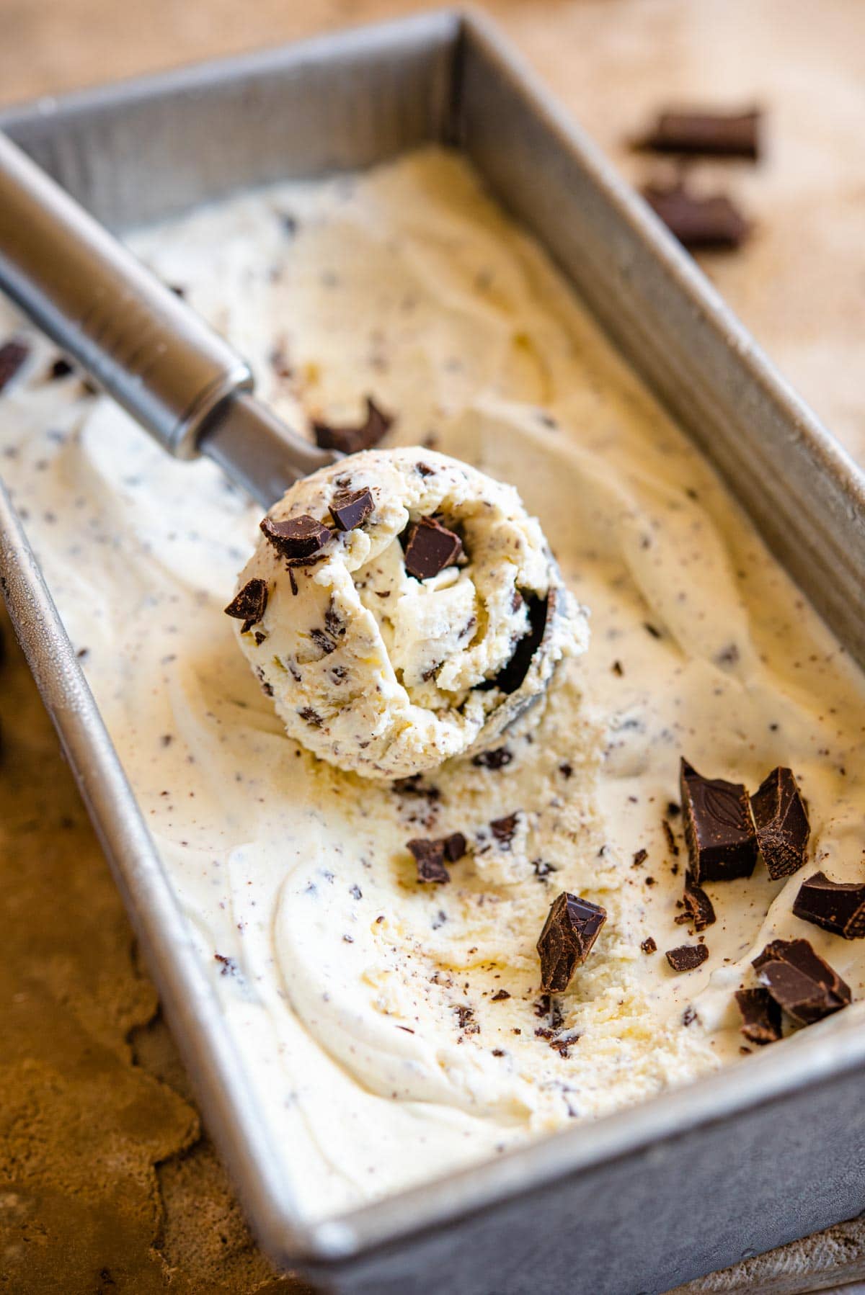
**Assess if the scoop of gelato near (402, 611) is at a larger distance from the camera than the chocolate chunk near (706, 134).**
no

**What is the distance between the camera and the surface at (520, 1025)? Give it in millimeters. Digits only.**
290

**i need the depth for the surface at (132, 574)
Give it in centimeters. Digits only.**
33.8

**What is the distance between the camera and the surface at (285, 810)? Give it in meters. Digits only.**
0.305

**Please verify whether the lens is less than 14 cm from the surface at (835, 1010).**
no

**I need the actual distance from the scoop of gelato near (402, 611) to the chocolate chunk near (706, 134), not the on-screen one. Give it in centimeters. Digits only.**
19.3

